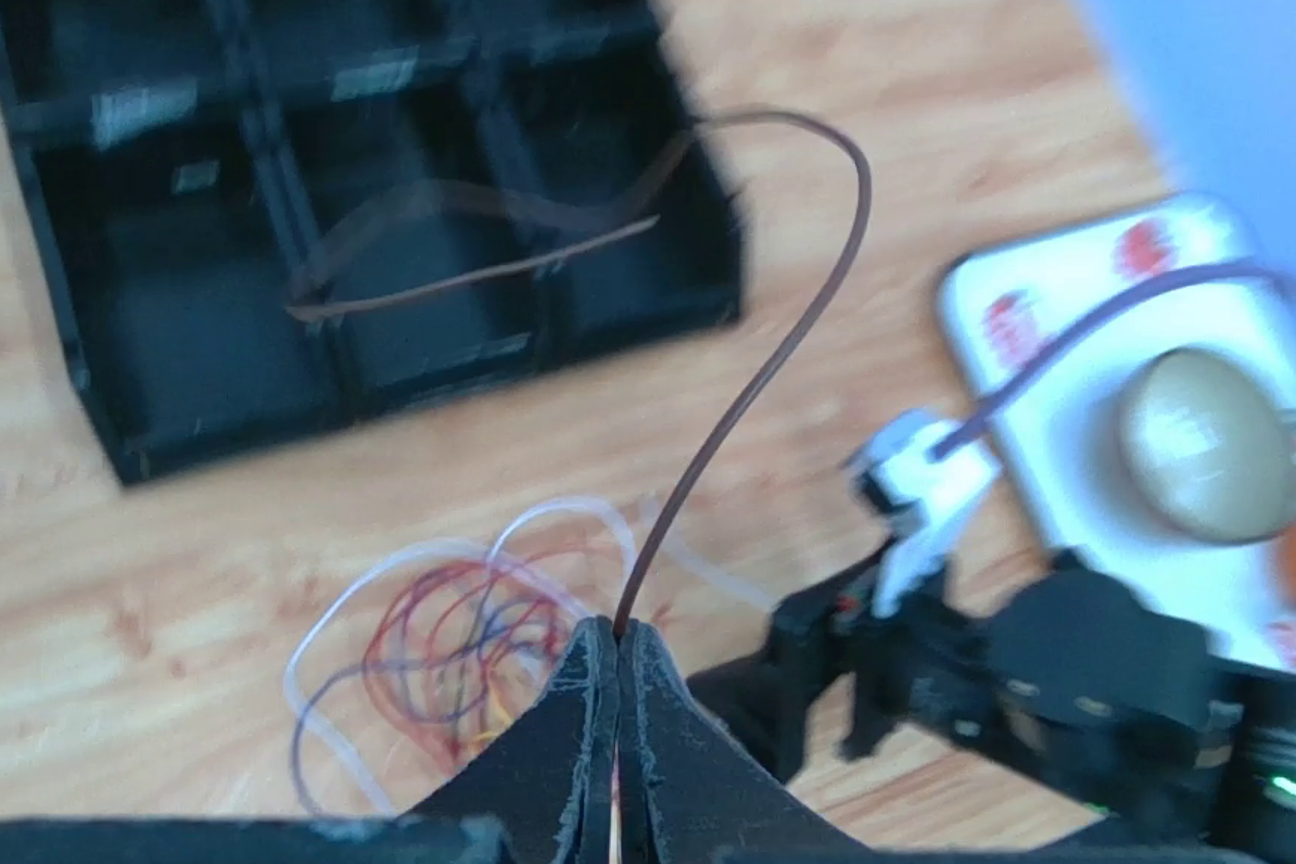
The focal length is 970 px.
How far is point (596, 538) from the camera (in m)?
0.57
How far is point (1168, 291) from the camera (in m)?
0.70
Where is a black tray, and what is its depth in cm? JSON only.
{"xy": [224, 103], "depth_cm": 50.1}
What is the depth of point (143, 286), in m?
0.55
